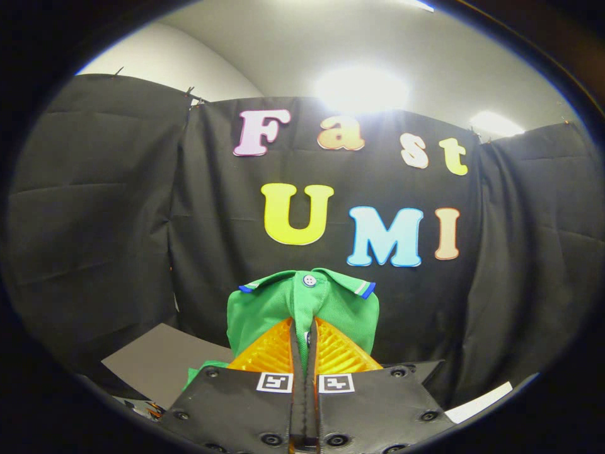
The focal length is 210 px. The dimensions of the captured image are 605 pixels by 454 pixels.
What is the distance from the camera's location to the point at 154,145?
71.9cm

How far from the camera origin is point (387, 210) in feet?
2.85

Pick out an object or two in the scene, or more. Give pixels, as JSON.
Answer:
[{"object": "black cloth booth wall", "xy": [109, 221]}, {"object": "blue-edged collar", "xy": [342, 282]}]

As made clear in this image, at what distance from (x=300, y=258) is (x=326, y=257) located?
11.8 cm

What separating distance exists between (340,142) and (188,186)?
2.513 ft

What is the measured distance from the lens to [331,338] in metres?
0.10

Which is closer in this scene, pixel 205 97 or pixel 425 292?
pixel 425 292

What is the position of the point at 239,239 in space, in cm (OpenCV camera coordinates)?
(-28.9, 6.2, 90.9)

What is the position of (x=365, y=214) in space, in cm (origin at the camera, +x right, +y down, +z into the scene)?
(27.6, -6.7, 88.1)

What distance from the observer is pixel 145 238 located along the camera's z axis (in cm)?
73.4

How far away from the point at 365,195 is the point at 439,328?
977mm

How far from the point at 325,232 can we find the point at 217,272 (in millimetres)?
553

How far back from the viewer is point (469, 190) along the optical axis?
86.8 centimetres

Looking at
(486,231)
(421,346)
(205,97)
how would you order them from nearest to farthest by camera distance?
(486,231)
(421,346)
(205,97)

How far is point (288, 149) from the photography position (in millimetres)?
924

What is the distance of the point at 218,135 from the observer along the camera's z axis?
89.3cm

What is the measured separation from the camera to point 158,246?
79.7 cm

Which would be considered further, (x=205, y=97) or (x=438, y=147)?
(x=205, y=97)
